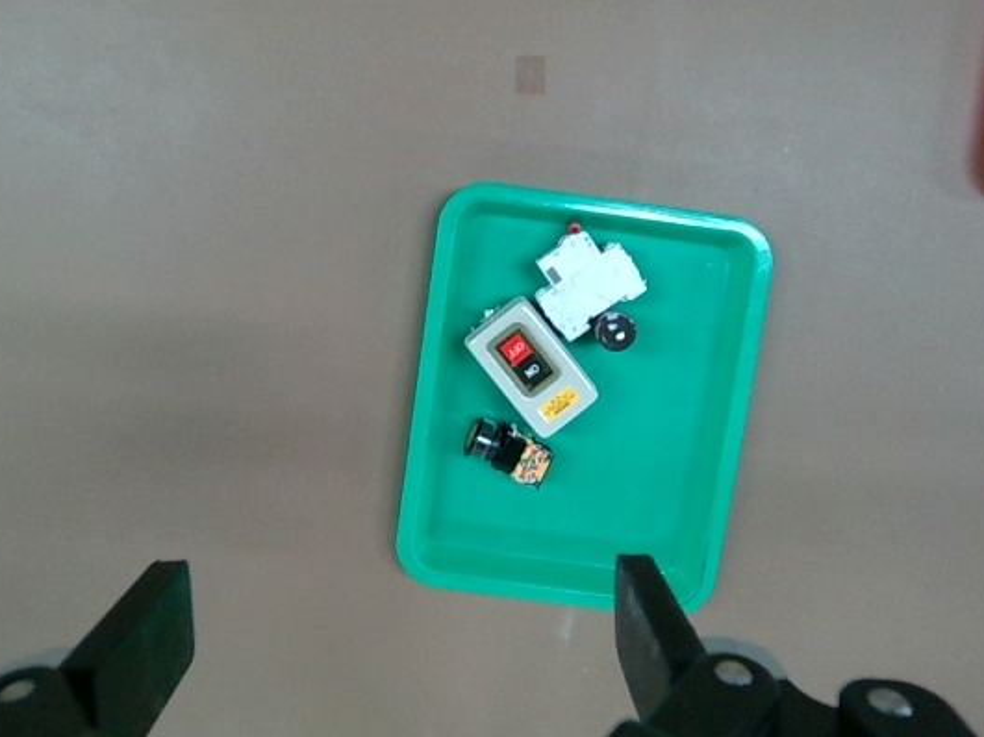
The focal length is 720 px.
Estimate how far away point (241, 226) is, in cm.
58.5
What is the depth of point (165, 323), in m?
0.594
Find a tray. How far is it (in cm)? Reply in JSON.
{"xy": [642, 476], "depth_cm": 60.1}
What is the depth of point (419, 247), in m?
0.586
